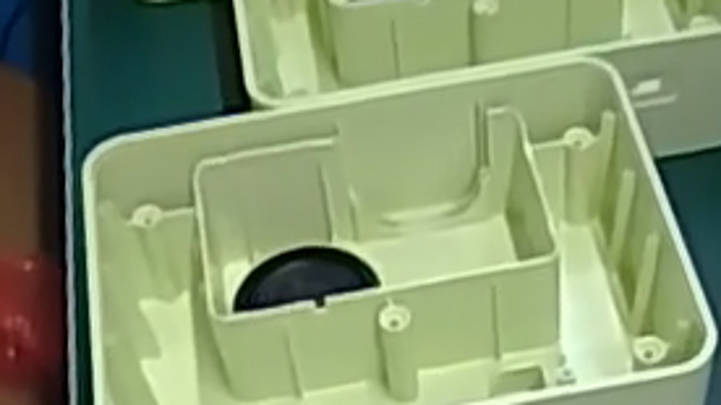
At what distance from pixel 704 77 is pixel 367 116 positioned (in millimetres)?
94

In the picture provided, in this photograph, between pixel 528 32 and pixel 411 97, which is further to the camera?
pixel 528 32

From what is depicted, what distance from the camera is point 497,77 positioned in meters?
0.412

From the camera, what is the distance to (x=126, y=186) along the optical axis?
1.345 feet

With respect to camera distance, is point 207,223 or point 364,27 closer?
point 207,223

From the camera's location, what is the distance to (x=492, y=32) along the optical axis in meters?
0.461

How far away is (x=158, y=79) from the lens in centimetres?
58.0

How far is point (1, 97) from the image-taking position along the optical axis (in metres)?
1.160

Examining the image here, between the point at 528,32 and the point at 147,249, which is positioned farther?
the point at 528,32

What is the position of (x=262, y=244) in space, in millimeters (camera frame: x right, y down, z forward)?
(-26, 11, 431)

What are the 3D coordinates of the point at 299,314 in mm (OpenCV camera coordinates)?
(-15, 27, 386)

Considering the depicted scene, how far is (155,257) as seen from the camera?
1.385 ft

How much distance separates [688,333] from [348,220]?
0.107 meters

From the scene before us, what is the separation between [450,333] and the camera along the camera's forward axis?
40.0 centimetres

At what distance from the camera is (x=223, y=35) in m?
0.543

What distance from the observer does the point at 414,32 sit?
0.468 meters

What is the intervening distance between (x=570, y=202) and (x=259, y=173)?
0.277 ft

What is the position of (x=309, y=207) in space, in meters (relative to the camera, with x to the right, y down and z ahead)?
(-0.014, 0.001, 0.425)

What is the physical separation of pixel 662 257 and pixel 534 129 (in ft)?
0.159

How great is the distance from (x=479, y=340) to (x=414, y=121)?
6.0cm
